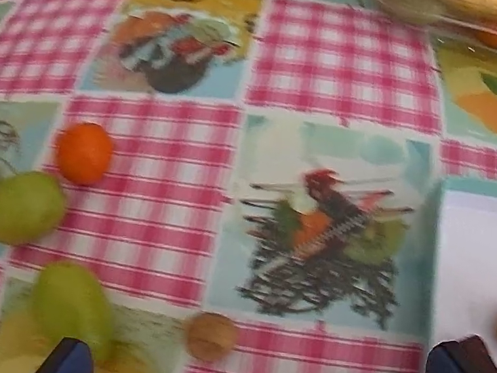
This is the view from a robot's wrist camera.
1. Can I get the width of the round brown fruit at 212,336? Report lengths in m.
0.025 m
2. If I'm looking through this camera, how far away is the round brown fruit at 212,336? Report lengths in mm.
171 mm
